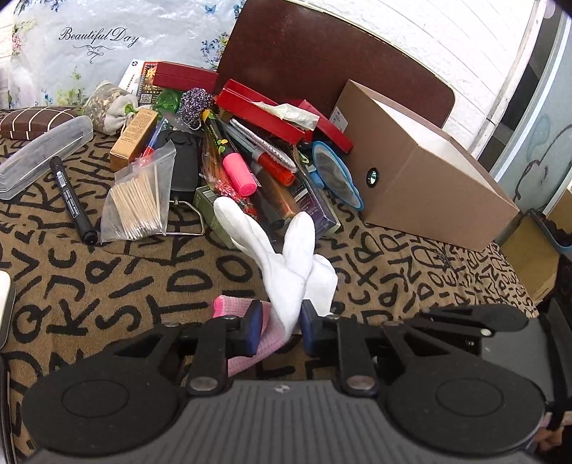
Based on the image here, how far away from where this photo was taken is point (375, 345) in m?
0.086

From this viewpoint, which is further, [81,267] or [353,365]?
[81,267]

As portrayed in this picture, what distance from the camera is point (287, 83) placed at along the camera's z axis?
0.415m

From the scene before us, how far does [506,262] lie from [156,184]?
0.641 meters

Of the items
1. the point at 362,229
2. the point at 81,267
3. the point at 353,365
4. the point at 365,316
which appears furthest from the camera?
the point at 362,229

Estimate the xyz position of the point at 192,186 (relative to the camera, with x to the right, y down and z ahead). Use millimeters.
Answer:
(-84, -42, 228)

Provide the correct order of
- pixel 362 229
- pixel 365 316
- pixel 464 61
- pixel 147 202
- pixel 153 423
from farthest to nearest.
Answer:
pixel 464 61, pixel 362 229, pixel 365 316, pixel 147 202, pixel 153 423

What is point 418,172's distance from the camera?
0.858 ft

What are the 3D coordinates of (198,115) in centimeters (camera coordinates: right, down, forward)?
(-9.7, -13.1, 26.5)

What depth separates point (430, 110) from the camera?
476mm

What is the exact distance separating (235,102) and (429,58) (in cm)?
48.6

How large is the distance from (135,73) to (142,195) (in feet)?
0.889

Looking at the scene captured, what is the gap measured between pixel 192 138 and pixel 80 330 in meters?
0.214

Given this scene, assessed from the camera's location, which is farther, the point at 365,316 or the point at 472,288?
the point at 472,288

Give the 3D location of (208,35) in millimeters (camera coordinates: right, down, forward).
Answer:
(-122, -318, 329)

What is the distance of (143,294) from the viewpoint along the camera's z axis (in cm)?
15.8

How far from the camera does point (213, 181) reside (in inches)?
7.75

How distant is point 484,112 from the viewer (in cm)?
53.8

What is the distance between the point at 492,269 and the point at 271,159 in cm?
43.2

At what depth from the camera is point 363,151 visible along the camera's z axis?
0.340 meters

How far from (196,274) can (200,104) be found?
0.194 meters

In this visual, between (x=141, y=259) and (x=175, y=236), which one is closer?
(x=141, y=259)

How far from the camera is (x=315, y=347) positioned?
0.096 m
